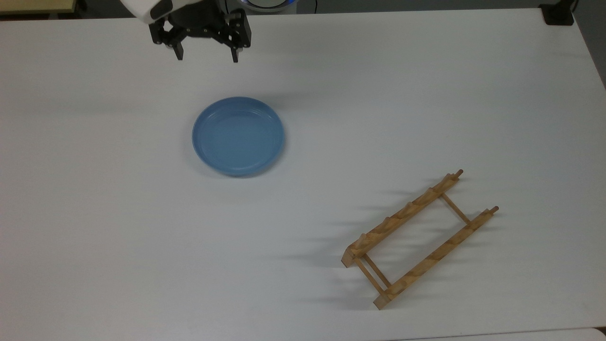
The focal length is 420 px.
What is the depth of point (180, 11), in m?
0.565
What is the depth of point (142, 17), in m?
0.514
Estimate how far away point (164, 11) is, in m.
0.529
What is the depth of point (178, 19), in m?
0.583
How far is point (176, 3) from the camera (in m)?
0.530
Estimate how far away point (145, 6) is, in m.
0.509
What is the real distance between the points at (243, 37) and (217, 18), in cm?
5.0
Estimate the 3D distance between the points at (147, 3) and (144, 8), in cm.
0.7
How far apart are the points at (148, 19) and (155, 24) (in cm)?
11.3
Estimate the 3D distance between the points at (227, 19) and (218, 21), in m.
0.014
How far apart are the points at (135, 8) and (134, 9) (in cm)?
0.1
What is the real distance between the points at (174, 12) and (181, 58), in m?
0.142
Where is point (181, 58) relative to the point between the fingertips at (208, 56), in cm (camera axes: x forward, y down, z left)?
-0.9, 0.7, 4.3
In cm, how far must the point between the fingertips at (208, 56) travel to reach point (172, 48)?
6.0
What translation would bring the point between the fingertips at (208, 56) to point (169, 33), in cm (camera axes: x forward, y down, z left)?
-4.6, -2.4, 5.1
